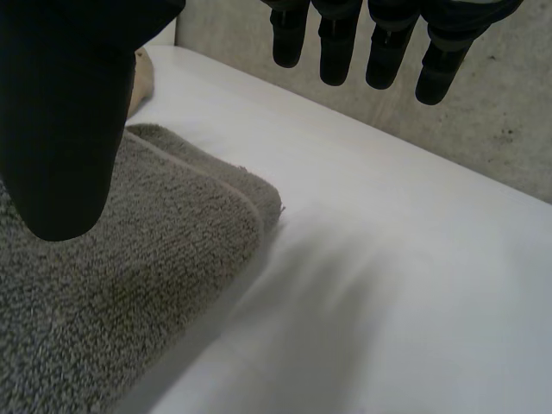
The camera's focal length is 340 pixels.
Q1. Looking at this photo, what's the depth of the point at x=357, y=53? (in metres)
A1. 0.620 m

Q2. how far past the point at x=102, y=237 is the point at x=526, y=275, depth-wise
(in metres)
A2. 0.151 m

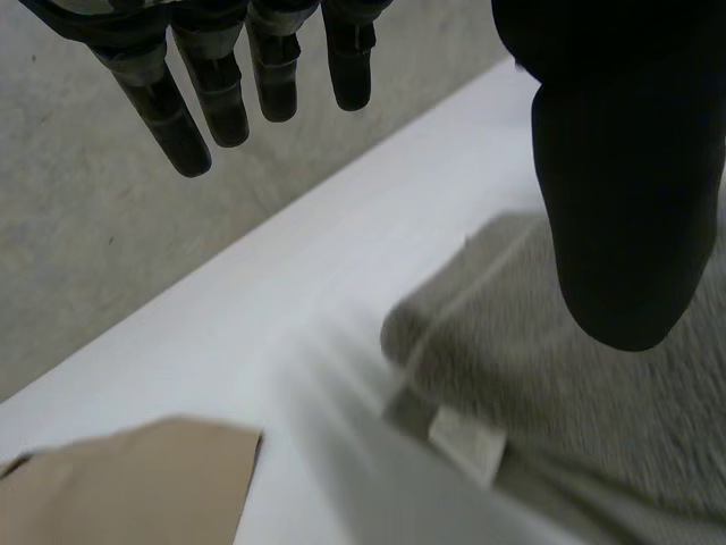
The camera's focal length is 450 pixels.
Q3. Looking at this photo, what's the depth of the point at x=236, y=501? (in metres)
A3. 0.271 m

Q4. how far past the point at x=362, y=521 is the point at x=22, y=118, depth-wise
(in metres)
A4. 0.283 m

